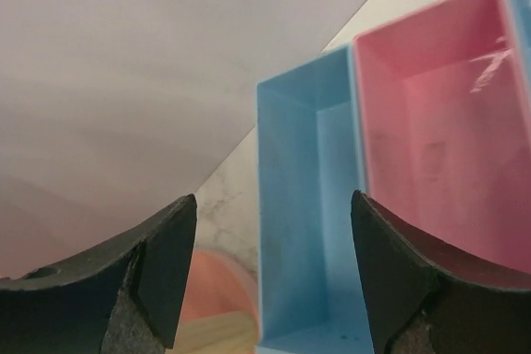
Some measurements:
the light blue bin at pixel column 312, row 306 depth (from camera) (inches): 9.7
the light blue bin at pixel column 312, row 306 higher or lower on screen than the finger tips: lower
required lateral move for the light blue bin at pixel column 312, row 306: right
